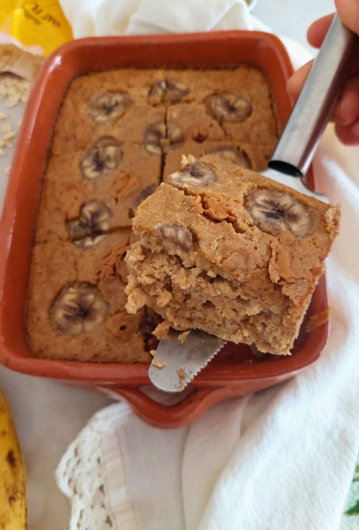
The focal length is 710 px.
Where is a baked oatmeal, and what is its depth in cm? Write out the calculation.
Position in the image: (229, 253)
Opposite edges: (134, 231), (321, 272)
Size in the image = √((321 − 134)² + (272 − 231)²) = 191 px
Real size ≈ 8.0 cm
Distance from the camera = focal length × real size / size in the image = 710 × 8.0 / 191 = 29.7 cm
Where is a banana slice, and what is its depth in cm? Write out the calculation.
Position in the image: (278, 213)
Opposite edges: (247, 200), (313, 226)
Size in the image = √((313 − 247)² + (226 − 200)²) = 71 px
Real size ≈ 3.0 cm
Distance from the camera = focal length × real size / size in the image = 710 × 3.0 / 71 = 30.0 cm
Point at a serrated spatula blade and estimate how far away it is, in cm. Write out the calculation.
Position in the image: (182, 359)
Opposite edges: (152, 381), (214, 336)
Size in the image = √((214 − 152)² + (381 − 336)²) = 77 px
Real size ≈ 3.4 cm
Distance from the camera = focal length × real size / size in the image = 710 × 3.4 / 77 = 31.4 cm
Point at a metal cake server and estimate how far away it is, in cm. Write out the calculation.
Position in the image: (278, 171)
Opposite edges: (167, 391), (353, 33)
Size in the image = √((353 − 167)² + (391 − 33)²) = 403 px
Real size ≈ 18.7 cm
Distance from the camera = focal length × real size / size in the image = 710 × 18.7 / 403 = 32.9 cm
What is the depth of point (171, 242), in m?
0.29
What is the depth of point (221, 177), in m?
0.32
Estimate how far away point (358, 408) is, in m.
0.32
